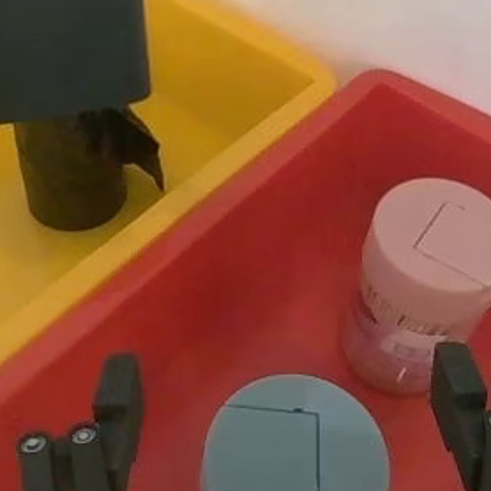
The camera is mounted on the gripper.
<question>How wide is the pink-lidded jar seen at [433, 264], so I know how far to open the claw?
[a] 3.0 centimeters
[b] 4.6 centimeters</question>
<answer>[b] 4.6 centimeters</answer>
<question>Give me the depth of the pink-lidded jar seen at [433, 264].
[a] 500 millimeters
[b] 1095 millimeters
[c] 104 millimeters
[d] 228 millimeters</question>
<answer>[d] 228 millimeters</answer>
